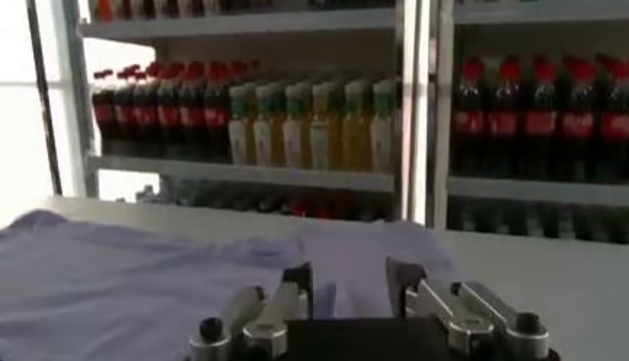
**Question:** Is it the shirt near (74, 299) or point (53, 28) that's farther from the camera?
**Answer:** Farther: point (53, 28)

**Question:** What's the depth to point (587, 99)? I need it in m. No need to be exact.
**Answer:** About 0.91 m.

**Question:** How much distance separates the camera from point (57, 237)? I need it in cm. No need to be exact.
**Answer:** Around 58 cm.

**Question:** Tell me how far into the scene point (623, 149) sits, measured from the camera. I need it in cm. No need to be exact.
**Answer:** Maybe 90 cm.

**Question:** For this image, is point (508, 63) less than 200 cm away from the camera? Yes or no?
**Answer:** Yes.

